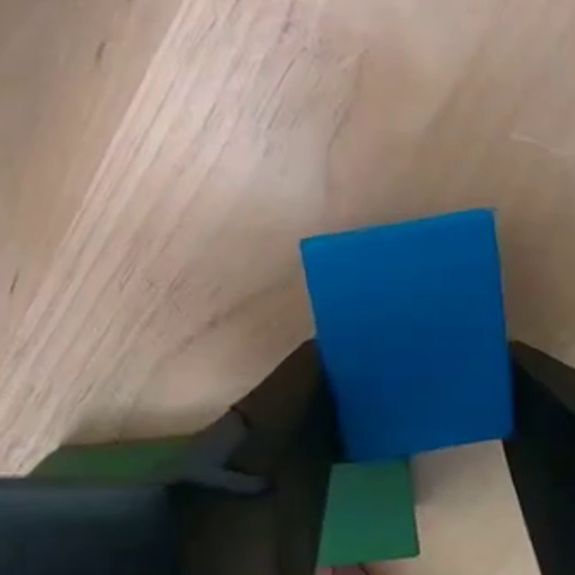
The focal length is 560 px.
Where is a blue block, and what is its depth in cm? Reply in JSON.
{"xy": [404, 278], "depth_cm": 8.0}
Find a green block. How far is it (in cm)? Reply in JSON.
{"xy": [369, 529], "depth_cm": 9.9}
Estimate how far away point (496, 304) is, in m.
0.081
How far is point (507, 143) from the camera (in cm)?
9.2
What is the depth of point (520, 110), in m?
0.091
